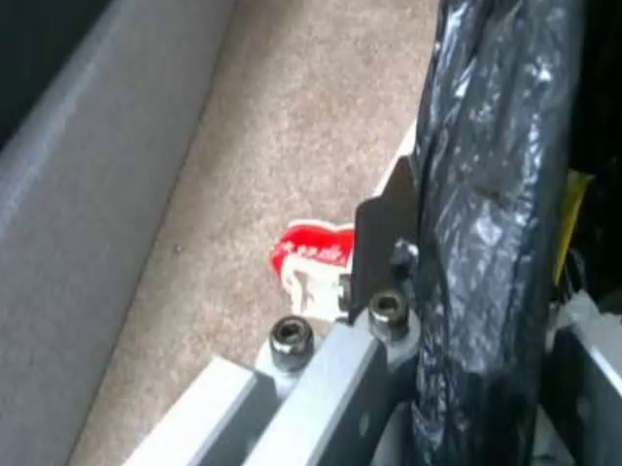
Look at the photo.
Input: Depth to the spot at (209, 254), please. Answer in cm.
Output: 51 centimeters.
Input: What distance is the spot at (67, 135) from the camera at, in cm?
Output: 46 centimeters.
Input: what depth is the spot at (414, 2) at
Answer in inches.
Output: 24 inches.
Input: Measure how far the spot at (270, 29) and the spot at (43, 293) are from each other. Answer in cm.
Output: 39 centimeters.
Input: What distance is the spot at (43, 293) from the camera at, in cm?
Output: 44 centimeters.
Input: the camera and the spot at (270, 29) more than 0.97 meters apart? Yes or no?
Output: No.
